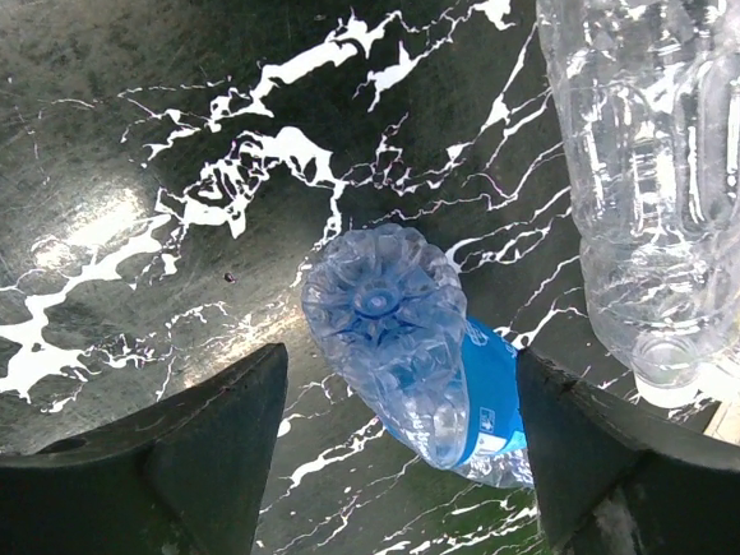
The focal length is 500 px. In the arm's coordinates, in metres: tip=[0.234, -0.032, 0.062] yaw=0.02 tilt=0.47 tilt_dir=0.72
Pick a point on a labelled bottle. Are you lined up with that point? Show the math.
Labelled bottle: pixel (653, 59)
Where the gripper would land: (398, 354)
Gap right in the image ≈ 0.072 m
Gap up in the image ≈ 0.079 m
Image right, in the arm's axes = (cos(yaw), sin(yaw)) = (cos(0.02), sin(0.02)) = (1.000, 0.020)
Image up, in the arm's axes = (-sin(yaw), cos(yaw)) = (-0.020, 1.000)
Move = gap right × image right + gap up × image up = 0.072 × (1.000, 0.020) + 0.079 × (-0.020, 1.000) = (0.070, 0.080) m
Target = tip + move = (0.234, -0.032) + (0.070, 0.080) = (0.304, 0.048) m
Distance to move = √(0.070² + 0.080²) = 0.106 m
Lined up (within 0.02 m)? 0.106 ≥ 0.02, so no
